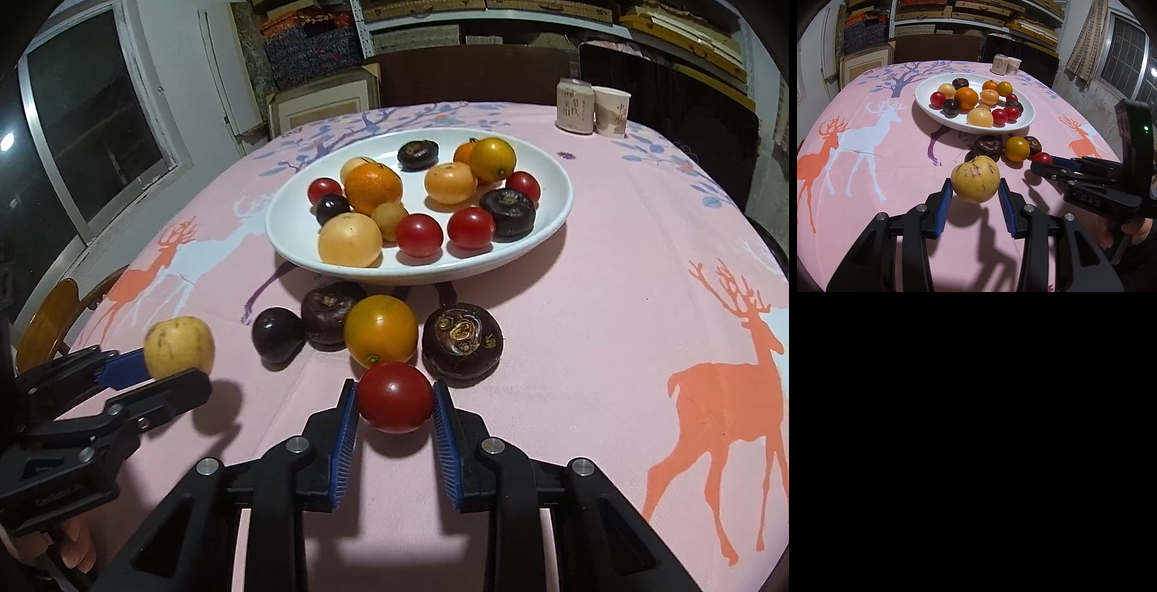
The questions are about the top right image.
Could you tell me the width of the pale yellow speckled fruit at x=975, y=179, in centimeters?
It's about 4.0 cm across.

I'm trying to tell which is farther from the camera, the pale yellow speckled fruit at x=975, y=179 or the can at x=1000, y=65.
Farther: the can

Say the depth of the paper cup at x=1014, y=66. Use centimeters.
52.8 cm, roughly.

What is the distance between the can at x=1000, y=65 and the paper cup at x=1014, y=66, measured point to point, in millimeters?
About 76 mm, straight-line.

